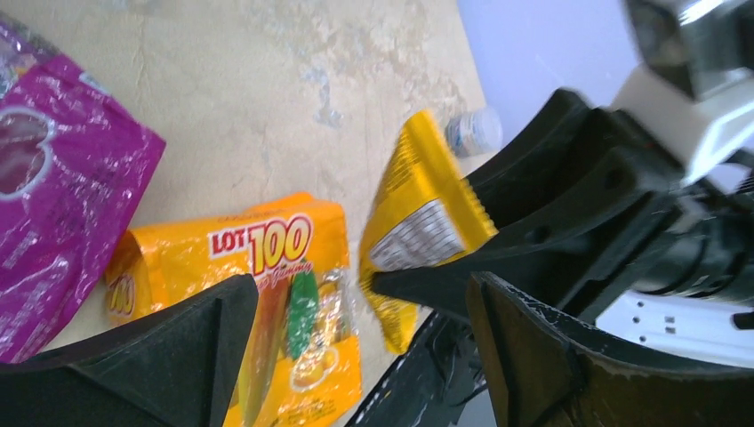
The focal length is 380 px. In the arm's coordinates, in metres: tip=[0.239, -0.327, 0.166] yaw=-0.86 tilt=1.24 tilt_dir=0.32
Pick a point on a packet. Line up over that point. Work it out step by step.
Packet: at (430, 224)
Spot straight below the gripper: (193, 291)
Offset right in the image ≈ 0.013 m
Offset up in the image ≈ 0.021 m
Image right, in the arm's axes = (cos(yaw), sin(yaw)) = (cos(-0.86), sin(-0.86)) = (0.652, -0.758)
Image up, in the arm's axes = (-sin(yaw), cos(yaw)) = (0.758, 0.652)
Move = offset right × image right + offset up × image up = 0.013 × (0.652, -0.758) + 0.021 × (0.758, 0.652) = (0.024, 0.004) m
New position = tip + move = (0.239, -0.327) + (0.024, 0.004) = (0.263, -0.323) m
Length of the move = √(0.024² + 0.004²) = 0.024 m
Lined up already (within 0.02 m)? 0.024 ≥ 0.02, so no
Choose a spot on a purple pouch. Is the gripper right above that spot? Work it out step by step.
Purple pouch: at (79, 153)
Spot straight below the gripper: (193, 291)
Offset right in the image ≈ -0.080 m
Offset up in the image ≈ 0.054 m
Image right, in the arm's axes = (cos(yaw), sin(yaw)) = (cos(-0.86), sin(-0.86)) = (0.652, -0.758)
Image up, in the arm's axes = (-sin(yaw), cos(yaw)) = (0.758, 0.652)
Move = offset right × image right + offset up × image up = -0.080 × (0.652, -0.758) + 0.054 × (0.758, 0.652) = (-0.011, 0.096) m
New position = tip + move = (0.239, -0.327) + (-0.011, 0.096) = (0.228, -0.231) m
Length of the move = √((-0.011)² + 0.096²) = 0.097 m
Lined up (within 0.02 m)? 0.097 ≥ 0.02, so no
